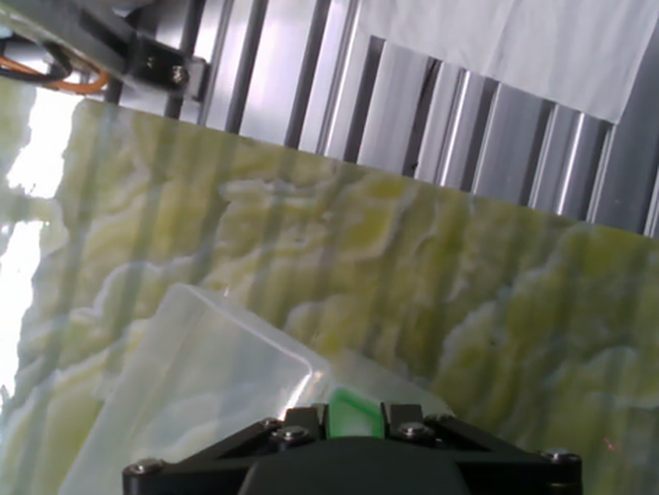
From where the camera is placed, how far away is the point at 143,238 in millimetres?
421

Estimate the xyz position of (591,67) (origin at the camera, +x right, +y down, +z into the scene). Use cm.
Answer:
(17.4, -11.9, 41.1)

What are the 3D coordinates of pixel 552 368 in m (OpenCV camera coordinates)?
(0.147, 0.080, 0.411)

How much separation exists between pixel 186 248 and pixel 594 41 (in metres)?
0.302

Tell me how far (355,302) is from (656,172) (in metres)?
0.219

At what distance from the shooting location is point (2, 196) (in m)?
0.424

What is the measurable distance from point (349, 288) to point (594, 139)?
191 millimetres

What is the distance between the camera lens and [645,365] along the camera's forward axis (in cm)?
40.8

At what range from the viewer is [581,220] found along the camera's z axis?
0.412 meters

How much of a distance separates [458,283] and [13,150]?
0.303 metres

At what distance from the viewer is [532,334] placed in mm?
411

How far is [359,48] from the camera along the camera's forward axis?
0.417 meters

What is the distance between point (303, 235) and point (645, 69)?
0.253 meters

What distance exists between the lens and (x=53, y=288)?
423 mm

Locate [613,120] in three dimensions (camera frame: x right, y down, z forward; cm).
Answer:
(18.9, -8.4, 41.0)

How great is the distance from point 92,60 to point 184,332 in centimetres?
17.4

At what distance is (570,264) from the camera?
410 mm

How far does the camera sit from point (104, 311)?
1.385 ft
